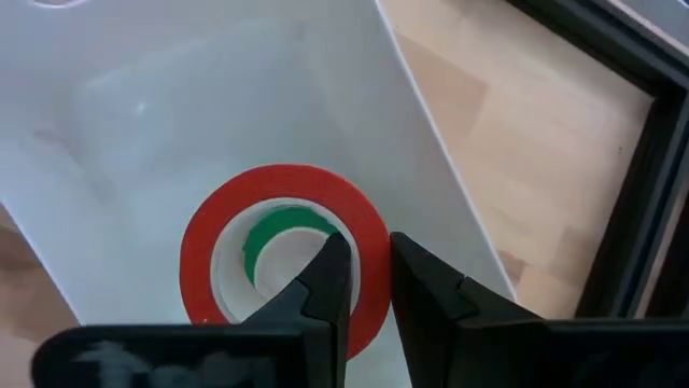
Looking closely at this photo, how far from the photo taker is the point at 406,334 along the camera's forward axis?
0.088 meters

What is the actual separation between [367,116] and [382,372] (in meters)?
0.140

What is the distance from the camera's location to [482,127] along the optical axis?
216mm

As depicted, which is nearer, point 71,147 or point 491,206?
point 71,147

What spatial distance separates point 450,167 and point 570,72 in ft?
0.366

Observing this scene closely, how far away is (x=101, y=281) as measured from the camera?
0.553 ft

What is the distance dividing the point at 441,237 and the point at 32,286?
218mm

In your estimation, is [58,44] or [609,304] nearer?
[58,44]

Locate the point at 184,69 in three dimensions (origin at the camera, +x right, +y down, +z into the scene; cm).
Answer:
(-8.1, -6.3, 17.7)

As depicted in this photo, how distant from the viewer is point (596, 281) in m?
0.231

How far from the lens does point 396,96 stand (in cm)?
20.1

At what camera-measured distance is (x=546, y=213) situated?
22.7 cm

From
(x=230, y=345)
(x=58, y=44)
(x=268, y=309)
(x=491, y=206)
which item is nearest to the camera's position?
(x=230, y=345)

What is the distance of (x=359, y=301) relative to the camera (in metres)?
0.100

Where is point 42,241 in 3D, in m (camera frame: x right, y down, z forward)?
(-0.142, 0.023, 0.164)

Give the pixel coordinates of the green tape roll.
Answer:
[259,247]

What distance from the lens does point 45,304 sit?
177 millimetres

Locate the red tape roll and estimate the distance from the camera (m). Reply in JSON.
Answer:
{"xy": [282, 183], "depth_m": 0.104}

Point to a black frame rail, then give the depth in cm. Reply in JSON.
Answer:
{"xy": [635, 183], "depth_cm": 23.4}
